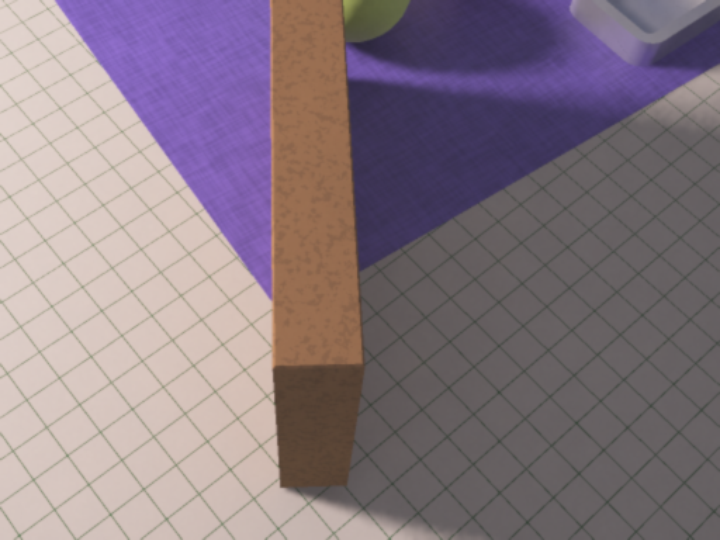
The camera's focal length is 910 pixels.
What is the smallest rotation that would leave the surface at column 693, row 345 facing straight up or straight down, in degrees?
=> roughly 0 deg
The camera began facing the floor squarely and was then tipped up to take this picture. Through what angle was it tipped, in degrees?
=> roughly 30 deg
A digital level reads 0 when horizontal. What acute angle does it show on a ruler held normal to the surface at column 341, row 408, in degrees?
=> roughly 0 deg
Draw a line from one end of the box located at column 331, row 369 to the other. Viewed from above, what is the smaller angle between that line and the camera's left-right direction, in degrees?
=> roughly 87 deg
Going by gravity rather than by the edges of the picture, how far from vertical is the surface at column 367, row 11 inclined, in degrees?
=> roughly 12 deg
